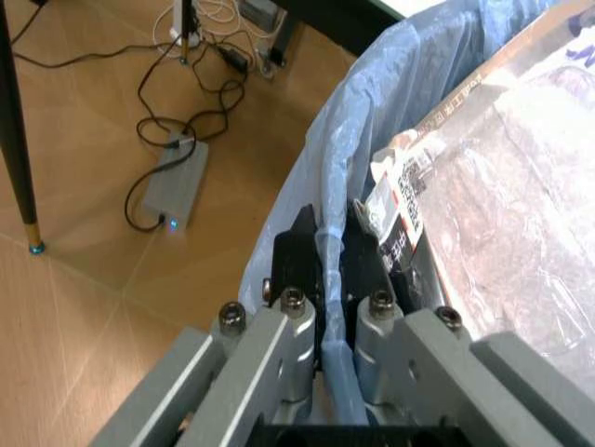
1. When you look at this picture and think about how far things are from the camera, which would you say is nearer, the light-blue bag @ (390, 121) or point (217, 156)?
light-blue bag @ (390, 121)
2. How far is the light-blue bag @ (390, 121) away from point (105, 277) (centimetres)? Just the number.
89.2
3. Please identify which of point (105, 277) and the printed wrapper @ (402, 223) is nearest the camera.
printed wrapper @ (402, 223)
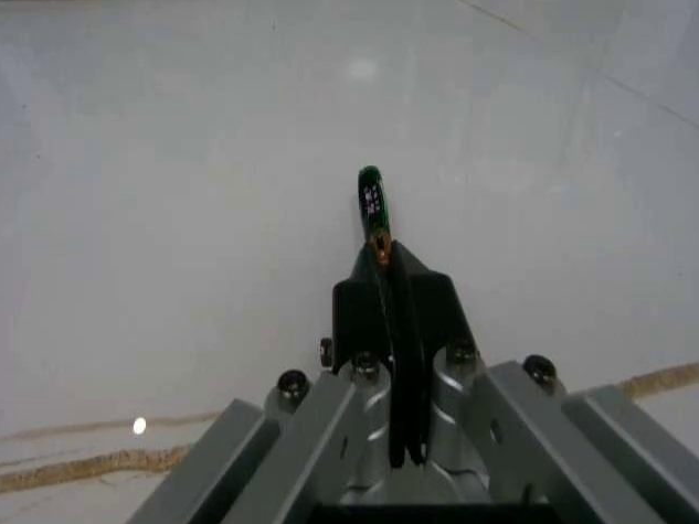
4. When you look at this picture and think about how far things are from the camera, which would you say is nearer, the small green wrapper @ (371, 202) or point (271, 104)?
small green wrapper @ (371, 202)
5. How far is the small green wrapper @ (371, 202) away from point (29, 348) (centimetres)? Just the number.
13.6
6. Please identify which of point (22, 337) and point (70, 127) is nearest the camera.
point (22, 337)
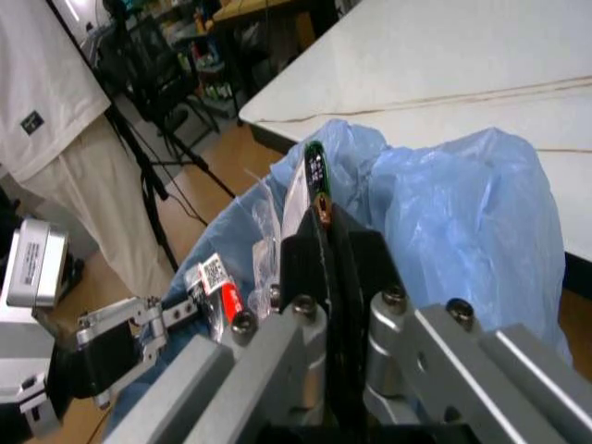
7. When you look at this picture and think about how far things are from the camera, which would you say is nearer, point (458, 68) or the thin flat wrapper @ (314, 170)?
thin flat wrapper @ (314, 170)
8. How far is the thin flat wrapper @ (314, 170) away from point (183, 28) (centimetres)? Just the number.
327.4
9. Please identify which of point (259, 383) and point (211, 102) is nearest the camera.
point (259, 383)
